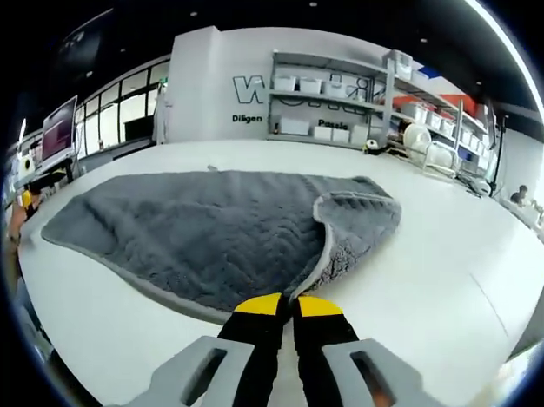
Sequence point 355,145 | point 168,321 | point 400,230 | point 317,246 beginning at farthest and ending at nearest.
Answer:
point 355,145
point 400,230
point 317,246
point 168,321

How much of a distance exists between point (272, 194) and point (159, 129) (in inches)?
107.20

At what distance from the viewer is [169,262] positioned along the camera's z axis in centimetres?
14.2

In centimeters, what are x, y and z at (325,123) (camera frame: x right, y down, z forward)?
(79.0, -122.1, 251.3)

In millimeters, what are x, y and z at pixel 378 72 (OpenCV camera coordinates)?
(1374, -1792, 1676)

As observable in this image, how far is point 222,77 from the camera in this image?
223.0 cm

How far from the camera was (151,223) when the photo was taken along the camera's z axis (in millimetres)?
195

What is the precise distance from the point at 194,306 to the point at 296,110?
280.0cm

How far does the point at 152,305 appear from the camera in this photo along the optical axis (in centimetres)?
10.4

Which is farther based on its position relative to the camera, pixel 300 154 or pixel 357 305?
pixel 300 154

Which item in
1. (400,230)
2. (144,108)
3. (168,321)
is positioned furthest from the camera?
(144,108)

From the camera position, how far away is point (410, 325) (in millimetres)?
87

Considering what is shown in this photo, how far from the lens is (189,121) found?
241.2cm

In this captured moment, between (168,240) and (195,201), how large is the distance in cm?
9.5

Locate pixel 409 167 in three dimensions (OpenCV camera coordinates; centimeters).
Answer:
(68.9, -19.0, 72.4)

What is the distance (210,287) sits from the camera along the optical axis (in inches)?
4.90

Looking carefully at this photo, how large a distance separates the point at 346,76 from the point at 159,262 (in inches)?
121.87

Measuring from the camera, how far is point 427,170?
627mm

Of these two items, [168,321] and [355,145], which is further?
[355,145]

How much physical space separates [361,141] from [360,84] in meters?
1.028

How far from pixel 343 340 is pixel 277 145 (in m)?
0.922

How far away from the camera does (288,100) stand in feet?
7.868

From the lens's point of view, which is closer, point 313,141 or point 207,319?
point 207,319
